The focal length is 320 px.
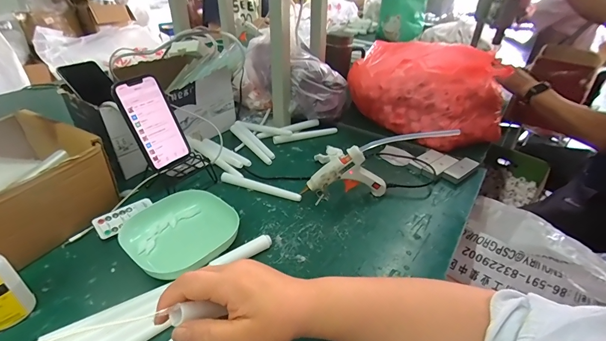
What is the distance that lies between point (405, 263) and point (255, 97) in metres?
0.536

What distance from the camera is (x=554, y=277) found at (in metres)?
0.641

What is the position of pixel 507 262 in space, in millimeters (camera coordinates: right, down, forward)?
(408, 183, 645)

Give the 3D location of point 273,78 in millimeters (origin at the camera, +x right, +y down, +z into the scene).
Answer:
(-66, -203, 713)

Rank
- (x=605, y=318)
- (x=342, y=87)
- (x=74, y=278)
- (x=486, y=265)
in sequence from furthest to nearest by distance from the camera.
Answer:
(x=342, y=87)
(x=486, y=265)
(x=74, y=278)
(x=605, y=318)

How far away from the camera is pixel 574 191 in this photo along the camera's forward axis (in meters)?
1.013

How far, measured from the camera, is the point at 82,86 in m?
0.785

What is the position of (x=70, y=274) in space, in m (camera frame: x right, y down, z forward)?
(-0.304, 0.136, 0.423)

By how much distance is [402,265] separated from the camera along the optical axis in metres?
0.444

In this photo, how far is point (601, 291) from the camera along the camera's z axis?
2.235 feet

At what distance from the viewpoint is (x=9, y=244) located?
41.4 centimetres

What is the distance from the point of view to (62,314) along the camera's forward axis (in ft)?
1.240

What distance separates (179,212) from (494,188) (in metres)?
1.275

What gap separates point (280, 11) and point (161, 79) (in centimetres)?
33.2

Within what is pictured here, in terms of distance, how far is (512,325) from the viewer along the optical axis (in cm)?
30.0

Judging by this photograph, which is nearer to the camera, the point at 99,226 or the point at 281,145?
the point at 99,226

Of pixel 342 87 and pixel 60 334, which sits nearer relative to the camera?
pixel 60 334

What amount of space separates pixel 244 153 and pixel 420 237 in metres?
0.381

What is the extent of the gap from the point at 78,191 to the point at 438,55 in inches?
28.40

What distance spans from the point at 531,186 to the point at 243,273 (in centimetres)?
147.7

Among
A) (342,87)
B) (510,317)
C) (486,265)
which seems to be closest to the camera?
(510,317)

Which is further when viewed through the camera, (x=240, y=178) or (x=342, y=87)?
(x=342, y=87)

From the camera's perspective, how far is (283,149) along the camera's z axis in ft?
2.296
